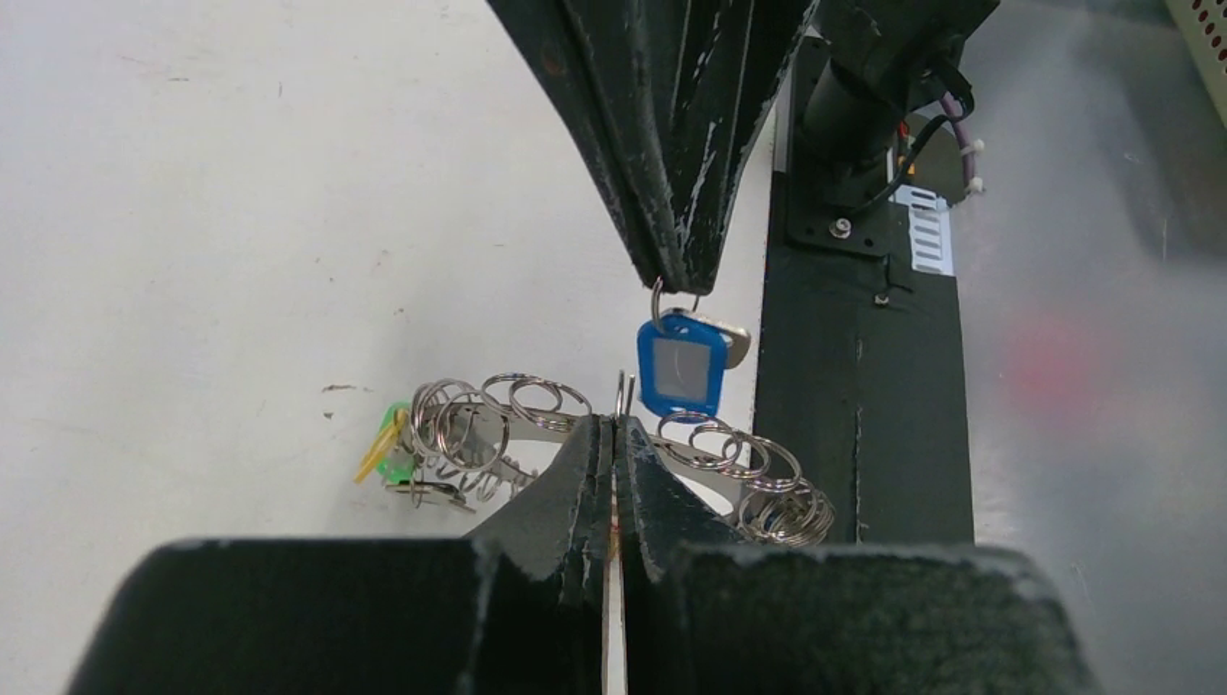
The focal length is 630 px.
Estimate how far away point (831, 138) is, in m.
0.411
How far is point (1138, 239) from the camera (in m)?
0.448
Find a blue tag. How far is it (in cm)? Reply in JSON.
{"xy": [683, 354], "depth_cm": 15.5}
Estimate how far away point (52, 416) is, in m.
0.321
